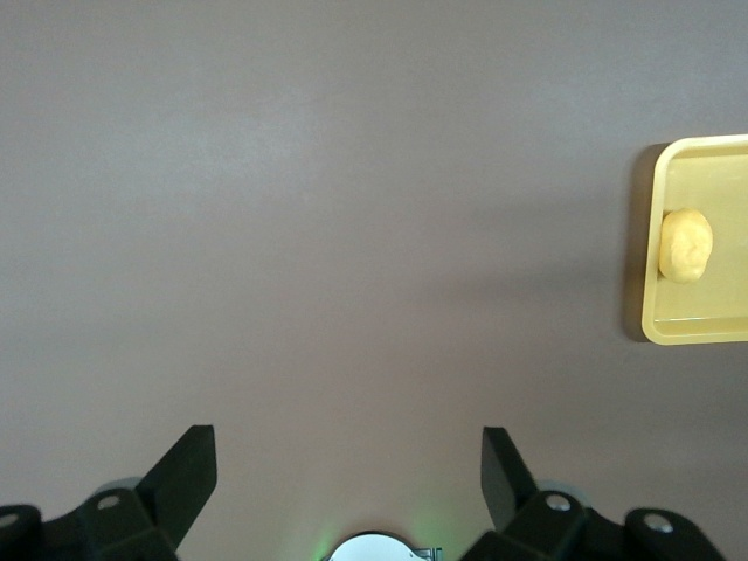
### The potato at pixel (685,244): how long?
9.2 centimeters

